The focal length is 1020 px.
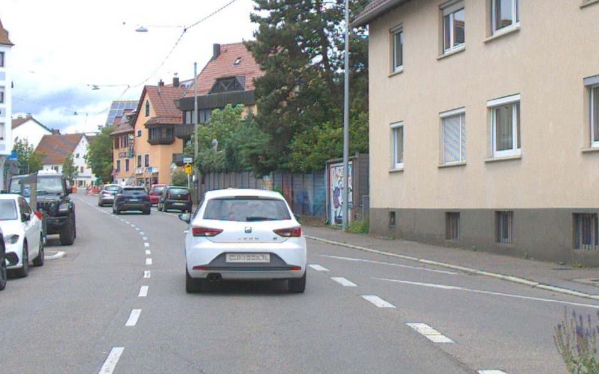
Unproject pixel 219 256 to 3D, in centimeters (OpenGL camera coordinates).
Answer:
(-107, -88, -1360)

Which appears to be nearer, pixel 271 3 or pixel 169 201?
pixel 271 3

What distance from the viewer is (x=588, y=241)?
68.9ft

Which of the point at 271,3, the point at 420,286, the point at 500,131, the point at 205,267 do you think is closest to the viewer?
the point at 205,267

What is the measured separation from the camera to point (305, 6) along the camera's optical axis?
40.7 meters

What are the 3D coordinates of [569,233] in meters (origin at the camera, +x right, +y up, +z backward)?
(5.66, -0.92, -21.45)

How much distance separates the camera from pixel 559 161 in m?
21.7

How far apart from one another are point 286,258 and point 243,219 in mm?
788

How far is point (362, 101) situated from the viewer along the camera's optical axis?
39.0 metres

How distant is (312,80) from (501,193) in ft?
54.5

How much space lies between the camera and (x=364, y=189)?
118 feet

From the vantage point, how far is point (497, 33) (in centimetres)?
2505

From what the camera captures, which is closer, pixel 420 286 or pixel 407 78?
pixel 420 286

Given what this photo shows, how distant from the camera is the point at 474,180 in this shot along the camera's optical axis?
25.9m

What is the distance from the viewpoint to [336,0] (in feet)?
132

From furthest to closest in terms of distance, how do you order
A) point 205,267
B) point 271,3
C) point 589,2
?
point 271,3 > point 589,2 > point 205,267

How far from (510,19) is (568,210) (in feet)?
21.4

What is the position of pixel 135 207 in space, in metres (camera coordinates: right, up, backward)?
(-8.19, -0.98, -50.88)

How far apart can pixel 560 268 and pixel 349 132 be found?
1983 centimetres

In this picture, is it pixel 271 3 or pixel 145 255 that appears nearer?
pixel 145 255

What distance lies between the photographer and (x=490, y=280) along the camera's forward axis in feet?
60.6

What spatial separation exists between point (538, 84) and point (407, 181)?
8.39 metres

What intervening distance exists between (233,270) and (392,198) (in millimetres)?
18661
